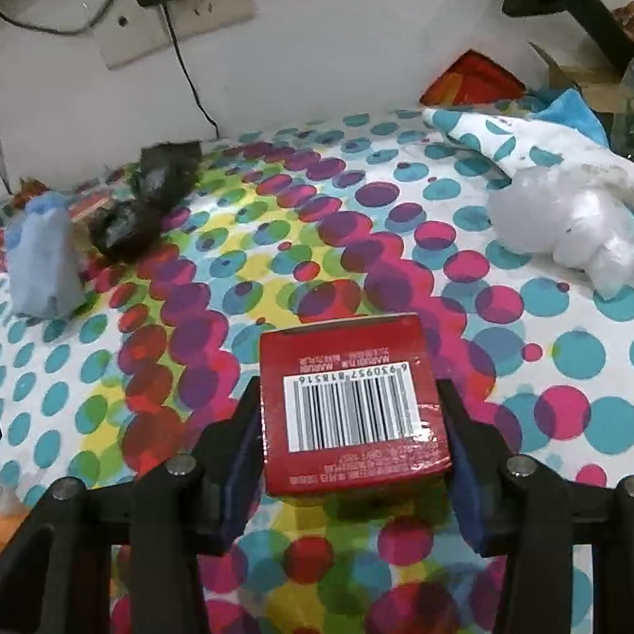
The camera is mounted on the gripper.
Operator: Which is nearest the camera out of the dotted cloth at [362, 216] and the red box at [351, 410]?
Robot: The red box
Operator: The red box at [351, 410] — how wide is it in reality? Use millimeters.
Robot: 42 mm
